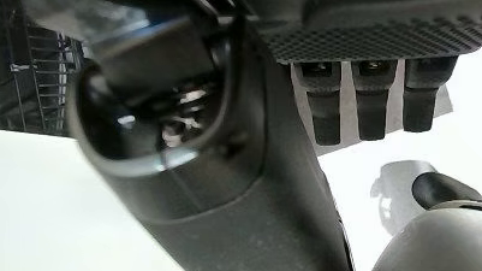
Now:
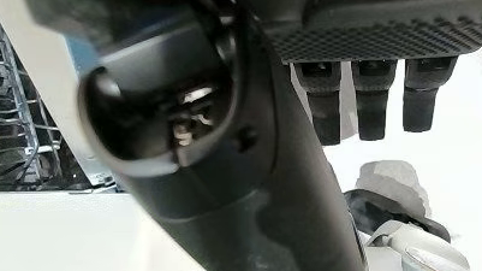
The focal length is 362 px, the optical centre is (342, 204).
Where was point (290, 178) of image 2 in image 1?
on the gripper
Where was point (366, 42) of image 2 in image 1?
on the gripper
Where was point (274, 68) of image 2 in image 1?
on the gripper
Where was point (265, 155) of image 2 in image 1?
on the gripper
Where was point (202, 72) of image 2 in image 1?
on the gripper
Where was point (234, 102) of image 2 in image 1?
on the gripper
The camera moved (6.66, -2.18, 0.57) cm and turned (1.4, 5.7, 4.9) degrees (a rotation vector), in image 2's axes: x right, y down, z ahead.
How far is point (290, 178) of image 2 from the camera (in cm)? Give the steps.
Same point in image 1: it moves with the camera, so can't triangulate
Depth ≈ 5.8 cm
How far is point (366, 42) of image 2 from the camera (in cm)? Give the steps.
Same point in image 1: it moves with the camera, so can't triangulate
Depth ≈ 7.9 cm
